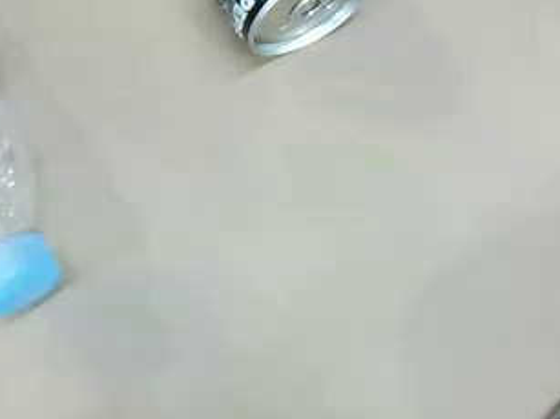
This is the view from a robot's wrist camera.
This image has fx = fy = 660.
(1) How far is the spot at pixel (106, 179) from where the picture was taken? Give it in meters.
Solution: about 0.251 m
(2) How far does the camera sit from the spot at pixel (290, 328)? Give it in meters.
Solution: about 0.240 m
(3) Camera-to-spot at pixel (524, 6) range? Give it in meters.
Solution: about 0.272 m
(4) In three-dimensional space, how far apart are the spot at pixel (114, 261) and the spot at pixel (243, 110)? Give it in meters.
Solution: about 0.077 m
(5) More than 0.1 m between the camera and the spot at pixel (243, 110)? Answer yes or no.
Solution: yes
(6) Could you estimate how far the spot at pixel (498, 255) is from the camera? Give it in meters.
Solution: about 0.248 m
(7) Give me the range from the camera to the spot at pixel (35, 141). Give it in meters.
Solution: about 0.254 m
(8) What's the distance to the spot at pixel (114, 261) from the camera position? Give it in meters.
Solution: about 0.244 m
